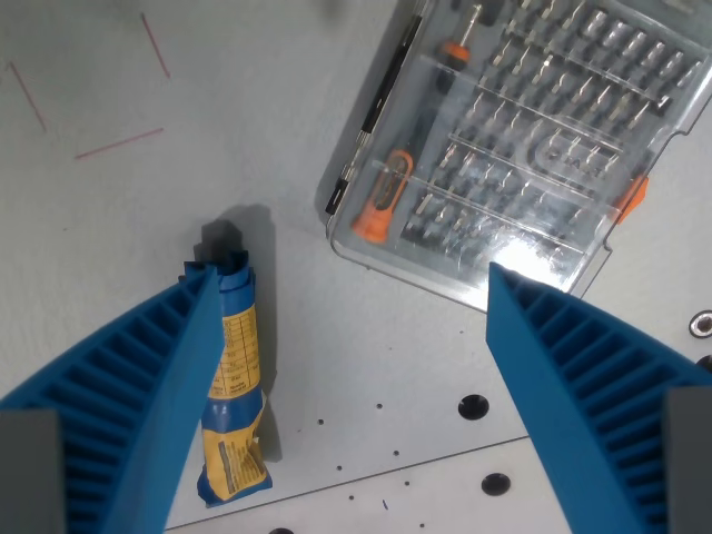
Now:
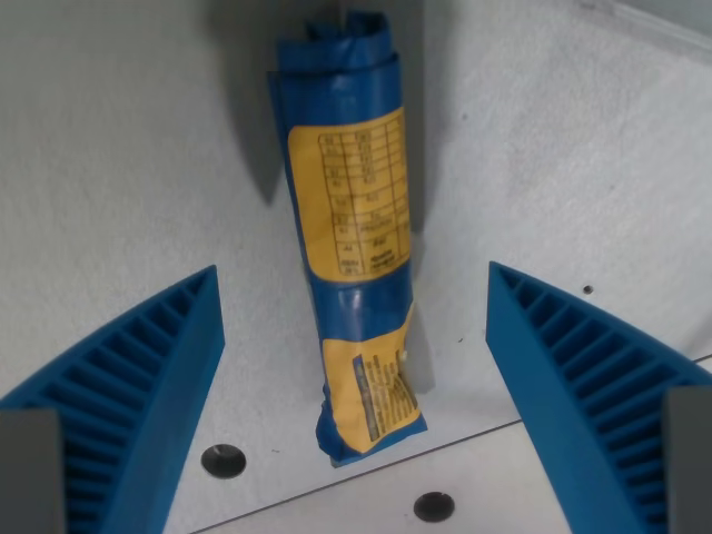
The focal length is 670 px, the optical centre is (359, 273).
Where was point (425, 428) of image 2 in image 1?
[270, 486]
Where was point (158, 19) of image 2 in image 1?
[120, 238]
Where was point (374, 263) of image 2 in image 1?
[232, 389]
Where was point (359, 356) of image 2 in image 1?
[222, 442]
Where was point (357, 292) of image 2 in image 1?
[224, 404]
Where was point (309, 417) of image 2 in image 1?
[195, 475]
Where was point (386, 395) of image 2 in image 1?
[239, 466]
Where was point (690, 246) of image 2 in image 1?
[440, 386]
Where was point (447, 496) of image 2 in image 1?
[291, 531]
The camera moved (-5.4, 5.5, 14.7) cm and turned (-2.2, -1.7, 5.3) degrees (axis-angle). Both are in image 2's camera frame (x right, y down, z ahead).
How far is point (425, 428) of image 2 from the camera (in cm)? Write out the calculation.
Match in image 1: (270, 486)
Lens distortion: small
Without the rotation = (270, 486) rotated by (2.2, 1.7, -5.3) degrees = (310, 464)
Parallax in x = 310 - 425 = -115 px
Pixels from centre = 310 - 359 = -49 px
Depth = (focal length * move right - pixels from centre * move ahead) / parallax = (670 * (-5.4) - (-49) * 14.7) / (-115) = (-3618 - (-720.3)) / (-115) = -2897.7 / (-115) = 25.2 cm
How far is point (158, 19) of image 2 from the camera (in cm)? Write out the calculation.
Match in image 1: (120, 238)
Lens distortion: small
Without the rotation = (120, 238) rotated by (2.2, 1.7, -5.3) degrees = (138, 234)
Parallax in y = 234 - 19 = 215 px
Pixels from centre = 234 - 273 = -39 px
Depth = (focal length * move down - pixels from centre * move ahead) / parallax = (670 * 5.5 - (-39) * 14.7) / 215 = (3685 - (-573.3)) / 215 = 4258.3 / 215 = 19.8 cm
